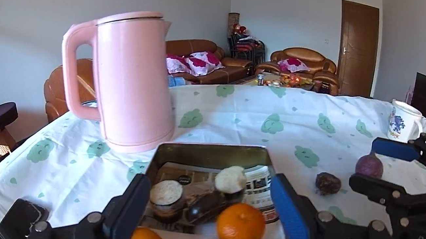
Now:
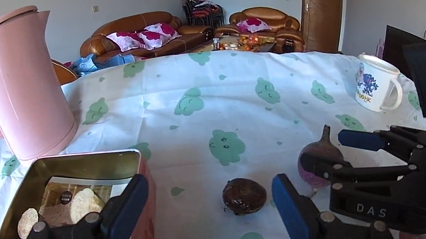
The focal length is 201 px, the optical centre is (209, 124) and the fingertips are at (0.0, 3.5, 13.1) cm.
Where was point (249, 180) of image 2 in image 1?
[330, 174]
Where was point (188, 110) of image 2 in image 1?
[272, 130]
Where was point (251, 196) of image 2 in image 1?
[334, 181]
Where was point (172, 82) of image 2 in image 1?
[257, 106]
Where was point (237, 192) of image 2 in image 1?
[326, 178]
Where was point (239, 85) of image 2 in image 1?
[306, 117]
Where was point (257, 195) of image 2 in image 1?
[336, 181]
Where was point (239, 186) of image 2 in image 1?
[327, 176]
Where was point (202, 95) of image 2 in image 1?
[281, 121]
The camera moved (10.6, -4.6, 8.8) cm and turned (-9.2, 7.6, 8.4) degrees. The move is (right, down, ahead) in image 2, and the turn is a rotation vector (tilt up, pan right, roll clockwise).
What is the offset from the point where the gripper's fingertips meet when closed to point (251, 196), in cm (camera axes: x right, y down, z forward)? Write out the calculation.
In image 1: (334, 181)
Lens distortion: too large to triangulate
Depth ≈ 16.1 cm
Right of the camera ≈ 3.6 cm
Down from the camera ≈ 6.1 cm
Offset = (right, down, depth) − fingertips = (3.6, 6.1, 16.1) − (0.0, 3.5, 13.1) = (3.6, 2.6, 3.0) cm
Between the fingers? no
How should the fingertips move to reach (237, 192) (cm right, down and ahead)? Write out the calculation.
In image 1: (326, 178)
Lens distortion: too large to triangulate
Depth ≈ 16.3 cm
Right of the camera ≈ 2.4 cm
Down from the camera ≈ 5.8 cm
Offset = (right, down, depth) − fingertips = (2.4, 5.8, 16.3) − (0.0, 3.5, 13.1) = (2.4, 2.3, 3.2) cm
Between the fingers? no
